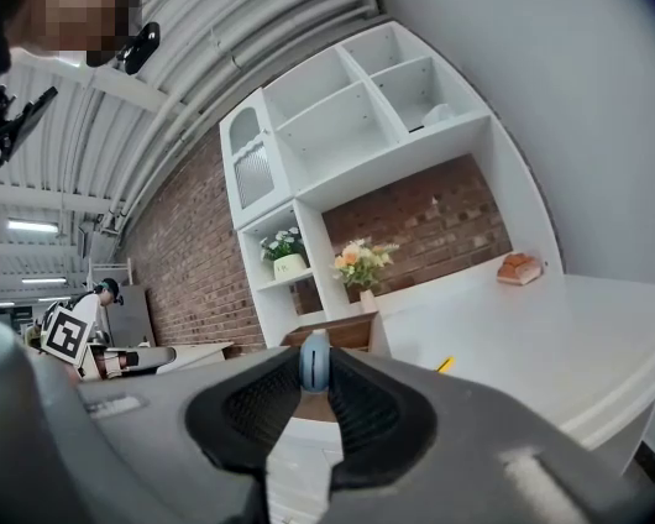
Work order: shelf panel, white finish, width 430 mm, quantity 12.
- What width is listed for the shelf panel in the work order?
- 430 mm
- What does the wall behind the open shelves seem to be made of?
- Reddish-brown brick
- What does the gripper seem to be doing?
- It seems to be holding a small blue-grey object between its black fingers.
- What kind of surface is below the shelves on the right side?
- It is a smooth white countertop or desk surface.
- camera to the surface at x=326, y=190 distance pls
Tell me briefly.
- Estimated at 62.9 centimetres.
